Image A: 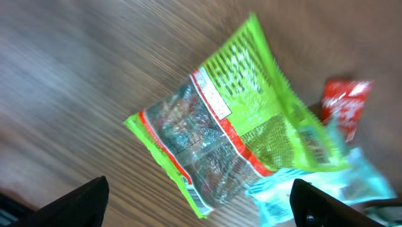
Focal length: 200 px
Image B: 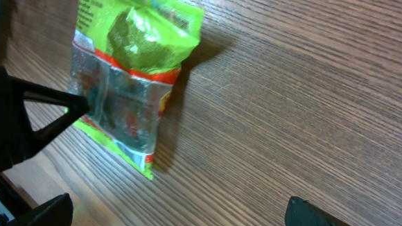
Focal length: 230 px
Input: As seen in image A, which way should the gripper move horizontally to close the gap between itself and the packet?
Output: Right.
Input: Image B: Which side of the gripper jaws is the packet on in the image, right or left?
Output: Left.
